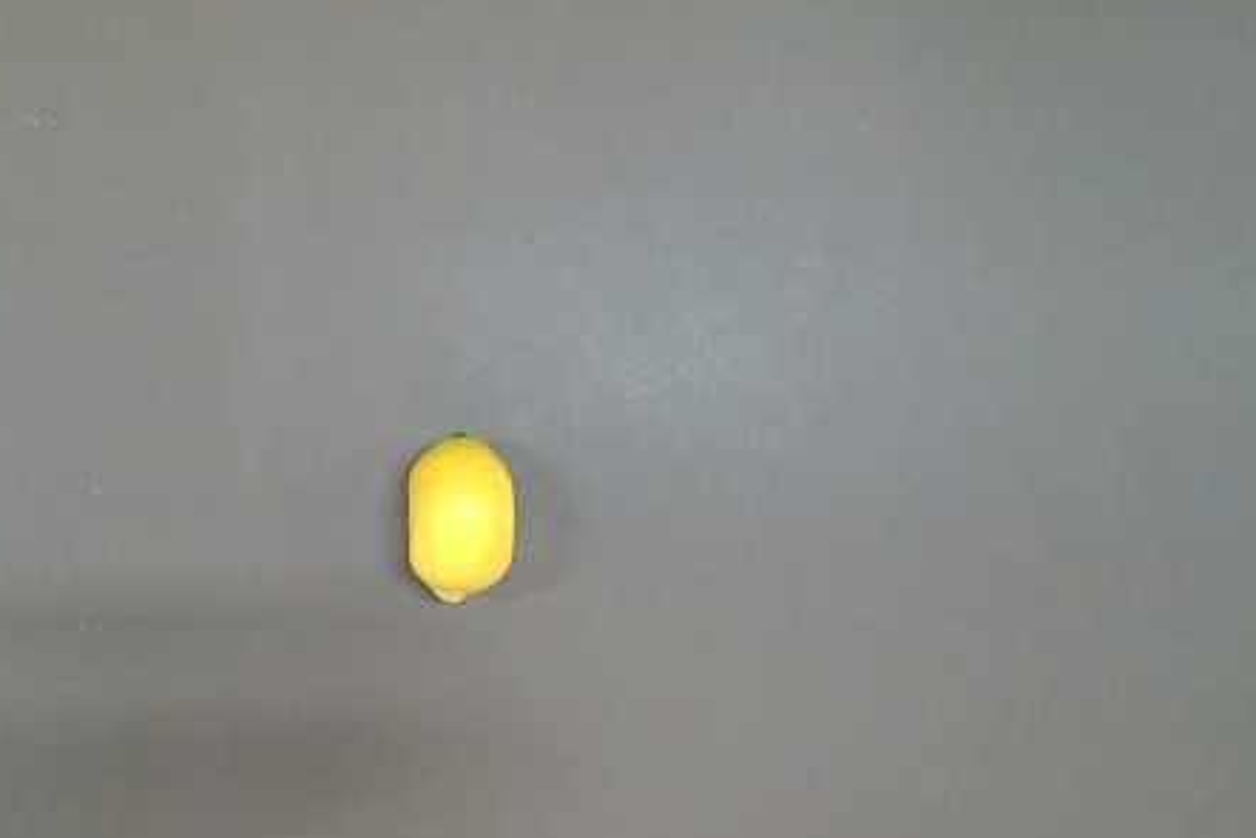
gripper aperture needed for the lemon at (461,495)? 5 cm
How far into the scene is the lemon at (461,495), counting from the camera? 57 cm
